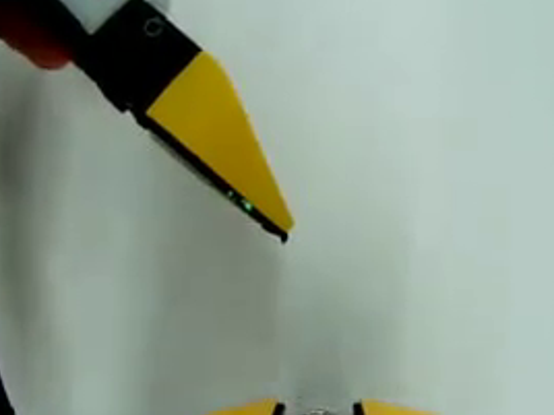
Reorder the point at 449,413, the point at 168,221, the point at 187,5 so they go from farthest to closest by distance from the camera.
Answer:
the point at 187,5, the point at 168,221, the point at 449,413

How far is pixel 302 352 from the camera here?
0.141 metres

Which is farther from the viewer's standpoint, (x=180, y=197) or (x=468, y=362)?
(x=180, y=197)

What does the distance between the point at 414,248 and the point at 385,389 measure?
5.0 cm

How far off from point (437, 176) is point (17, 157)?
0.176 metres

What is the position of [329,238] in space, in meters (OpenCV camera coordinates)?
(0.018, 0.011, 0.150)

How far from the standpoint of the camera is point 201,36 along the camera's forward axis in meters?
0.176

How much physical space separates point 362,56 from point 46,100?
0.141 m

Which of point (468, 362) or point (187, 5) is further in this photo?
point (187, 5)

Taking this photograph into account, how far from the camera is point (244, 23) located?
0.176 metres

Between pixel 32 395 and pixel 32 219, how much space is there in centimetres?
7.2

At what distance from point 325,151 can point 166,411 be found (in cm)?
11.1

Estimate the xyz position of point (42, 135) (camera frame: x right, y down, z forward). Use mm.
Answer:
(-104, -31, 171)

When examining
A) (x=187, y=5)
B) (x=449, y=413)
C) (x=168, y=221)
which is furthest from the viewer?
(x=187, y=5)

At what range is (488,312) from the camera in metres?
0.138

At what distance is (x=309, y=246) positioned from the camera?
0.150 metres

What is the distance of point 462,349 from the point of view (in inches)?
5.36

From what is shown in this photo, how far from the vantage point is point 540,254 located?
0.464 ft

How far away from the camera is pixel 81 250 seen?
156 millimetres

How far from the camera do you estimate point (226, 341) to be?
144 millimetres

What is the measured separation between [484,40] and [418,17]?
0.031 m

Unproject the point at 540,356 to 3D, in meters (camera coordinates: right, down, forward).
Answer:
(0.095, 0.056, 0.132)

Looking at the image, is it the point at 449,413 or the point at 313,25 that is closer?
the point at 449,413
